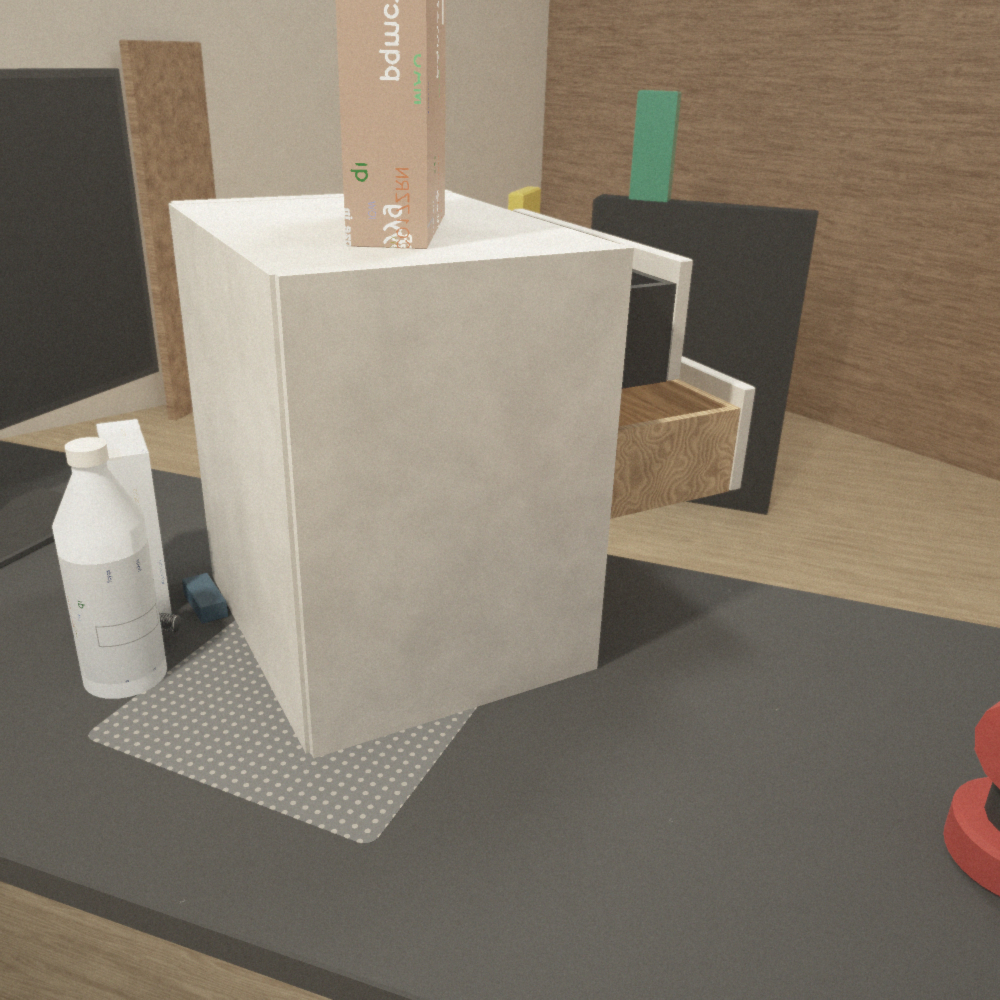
Compute the depth of the bottle near (108, 578) in camera coordinates. Report lengths in cm. 74.9
Next, the distance between the block near (205, 598) and point (860, 253). Report lengths in cm. 312.0
between the block near (205, 598) and point (469, 655) which is further from camera block near (205, 598)
what depth is point (740, 745) at
Report lengths in cm. 76.5
please estimate depth for point (942, 41)
Report lengths in cm. 301.5
Straight-line distance, point (258, 50) to the bottle near (108, 578) (cm)? 324.1
